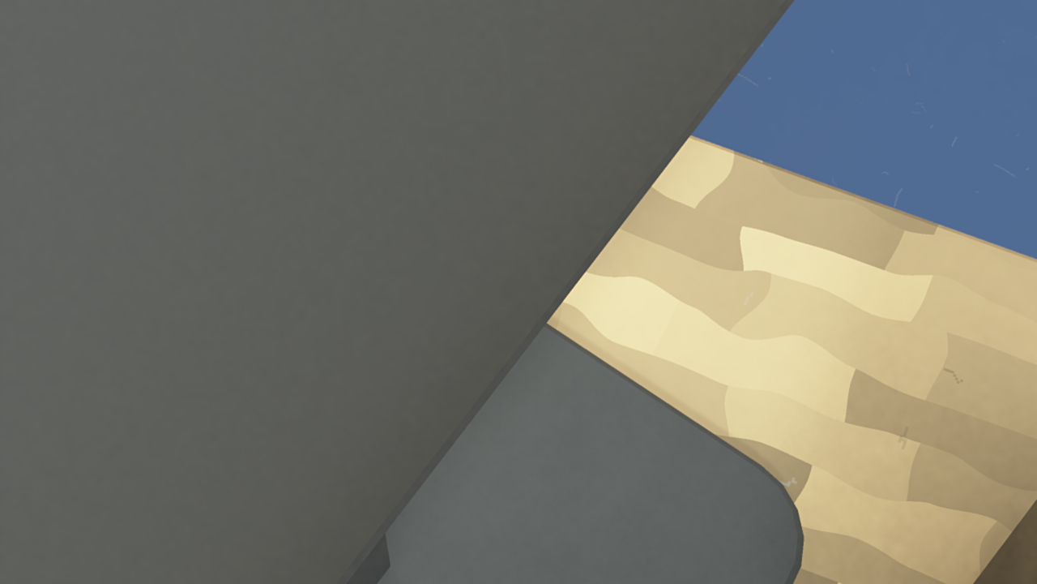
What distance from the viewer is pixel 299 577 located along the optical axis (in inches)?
17.90

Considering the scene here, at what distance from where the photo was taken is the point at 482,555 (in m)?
0.577

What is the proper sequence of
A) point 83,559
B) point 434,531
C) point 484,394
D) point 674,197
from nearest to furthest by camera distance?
point 83,559 → point 484,394 → point 434,531 → point 674,197

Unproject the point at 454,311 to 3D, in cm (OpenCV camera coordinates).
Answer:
(-1.3, 0.4, 44.0)

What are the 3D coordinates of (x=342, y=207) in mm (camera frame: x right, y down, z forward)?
(-28, -14, 343)

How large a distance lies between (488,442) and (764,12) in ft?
0.464

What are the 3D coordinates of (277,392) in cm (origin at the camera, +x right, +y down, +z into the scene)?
(-4.1, 1.7, 36.9)

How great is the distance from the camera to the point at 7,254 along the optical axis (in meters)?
0.250

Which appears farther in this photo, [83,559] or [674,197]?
[674,197]

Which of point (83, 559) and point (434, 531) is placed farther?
point (434, 531)

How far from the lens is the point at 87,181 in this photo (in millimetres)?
258

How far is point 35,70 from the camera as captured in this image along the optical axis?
23.1 centimetres

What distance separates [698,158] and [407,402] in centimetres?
21.0

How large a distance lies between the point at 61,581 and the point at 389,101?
89mm

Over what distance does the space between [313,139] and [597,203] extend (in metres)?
0.188

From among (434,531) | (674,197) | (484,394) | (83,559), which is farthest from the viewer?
(674,197)

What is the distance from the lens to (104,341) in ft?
0.953

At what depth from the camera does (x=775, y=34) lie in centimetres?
138.5

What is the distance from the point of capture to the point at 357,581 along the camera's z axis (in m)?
0.552

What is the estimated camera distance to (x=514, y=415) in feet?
1.944

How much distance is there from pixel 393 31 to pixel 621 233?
312 mm

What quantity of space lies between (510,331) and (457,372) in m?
0.026

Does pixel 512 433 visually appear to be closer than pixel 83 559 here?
No
